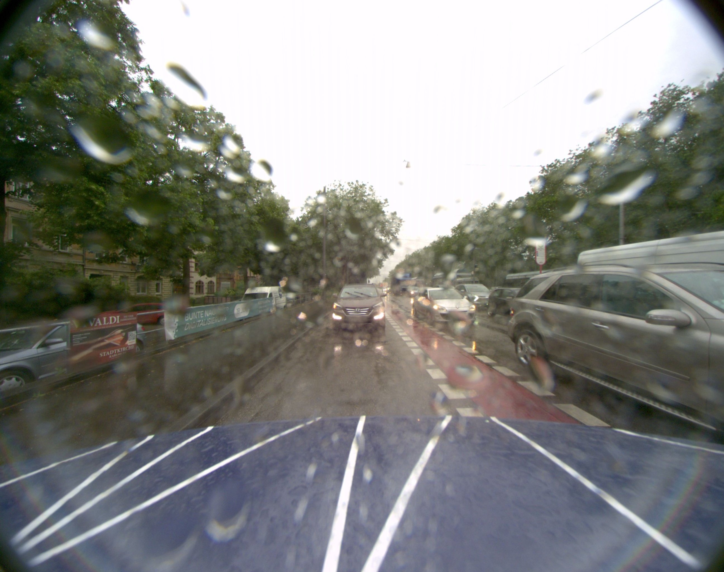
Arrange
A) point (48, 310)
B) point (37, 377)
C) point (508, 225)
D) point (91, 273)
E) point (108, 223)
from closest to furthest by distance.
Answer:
point (37, 377) → point (108, 223) → point (48, 310) → point (91, 273) → point (508, 225)

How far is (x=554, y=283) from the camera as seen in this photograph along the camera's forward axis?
13.8ft

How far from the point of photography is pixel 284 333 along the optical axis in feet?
28.2

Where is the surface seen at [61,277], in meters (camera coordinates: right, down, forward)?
(-20.65, -0.75, 17.36)

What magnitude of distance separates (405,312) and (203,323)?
36.0ft

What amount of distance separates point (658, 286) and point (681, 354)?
2.70 feet

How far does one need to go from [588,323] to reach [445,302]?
6.11 metres

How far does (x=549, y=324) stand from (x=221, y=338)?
8512 mm

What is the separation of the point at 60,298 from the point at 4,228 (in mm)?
9454

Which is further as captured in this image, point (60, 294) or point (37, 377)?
point (60, 294)

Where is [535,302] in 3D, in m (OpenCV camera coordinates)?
(3.00, 0.25, 4.43)

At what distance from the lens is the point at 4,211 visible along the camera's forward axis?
9344 millimetres

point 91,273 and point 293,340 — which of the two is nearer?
point 293,340

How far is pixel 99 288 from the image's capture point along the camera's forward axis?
18251 millimetres

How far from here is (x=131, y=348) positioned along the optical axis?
505 centimetres

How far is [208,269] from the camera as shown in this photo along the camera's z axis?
3122 cm

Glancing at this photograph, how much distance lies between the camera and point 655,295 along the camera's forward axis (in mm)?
2664

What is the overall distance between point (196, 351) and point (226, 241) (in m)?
15.3

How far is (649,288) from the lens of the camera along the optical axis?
2.75m

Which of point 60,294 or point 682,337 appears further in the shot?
point 60,294

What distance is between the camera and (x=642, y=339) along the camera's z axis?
102 inches

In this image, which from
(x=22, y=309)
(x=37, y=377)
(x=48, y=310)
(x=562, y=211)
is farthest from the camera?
(x=562, y=211)

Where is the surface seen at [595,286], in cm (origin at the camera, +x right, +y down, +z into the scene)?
(311, -3, 341)
